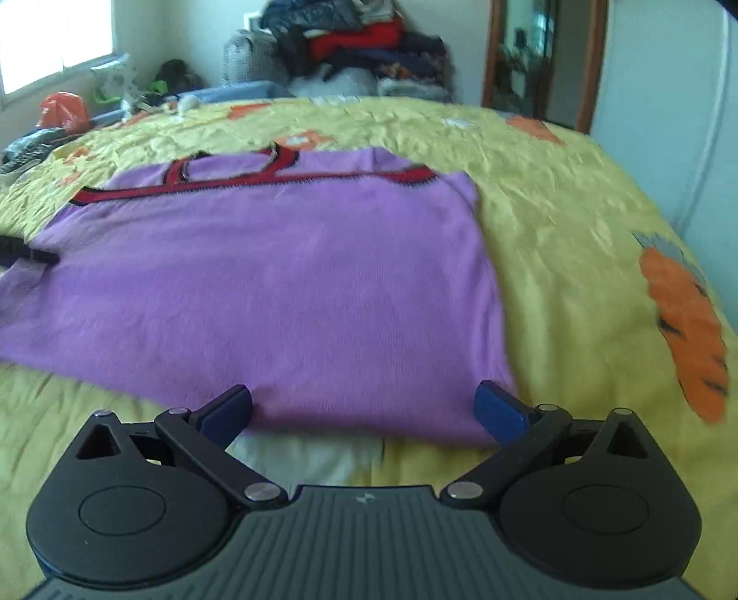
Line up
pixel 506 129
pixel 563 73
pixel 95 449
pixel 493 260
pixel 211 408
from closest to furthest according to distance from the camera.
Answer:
pixel 95 449
pixel 211 408
pixel 493 260
pixel 506 129
pixel 563 73

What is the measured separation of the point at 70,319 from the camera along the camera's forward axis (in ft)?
0.56

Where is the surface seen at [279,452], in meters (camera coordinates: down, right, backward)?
(0.057, -0.036, -0.131)

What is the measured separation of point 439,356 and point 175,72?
3275 millimetres

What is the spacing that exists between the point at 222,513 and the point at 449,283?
16.2 centimetres

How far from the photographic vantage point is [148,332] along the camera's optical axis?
6.46 inches

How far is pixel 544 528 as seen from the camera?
44 mm

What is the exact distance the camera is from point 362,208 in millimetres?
243

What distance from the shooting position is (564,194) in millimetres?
307

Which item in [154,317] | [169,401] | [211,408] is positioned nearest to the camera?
[211,408]

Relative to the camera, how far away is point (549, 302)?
187 millimetres

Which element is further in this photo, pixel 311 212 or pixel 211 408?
pixel 311 212

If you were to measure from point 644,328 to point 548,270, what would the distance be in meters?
0.08

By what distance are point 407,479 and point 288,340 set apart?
82 mm

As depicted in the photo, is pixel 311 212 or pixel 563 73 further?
pixel 563 73

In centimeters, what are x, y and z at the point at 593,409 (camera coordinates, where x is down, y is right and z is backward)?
(4.7, 11.0, -13.5)

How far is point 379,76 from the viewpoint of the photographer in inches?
66.47

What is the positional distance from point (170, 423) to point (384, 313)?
116 mm

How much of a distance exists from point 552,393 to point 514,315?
52mm

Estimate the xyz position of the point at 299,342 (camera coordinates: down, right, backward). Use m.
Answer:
(0.014, -0.031, -0.158)

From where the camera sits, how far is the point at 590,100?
96.2 centimetres

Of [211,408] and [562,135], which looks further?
[562,135]

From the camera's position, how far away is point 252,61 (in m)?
1.49
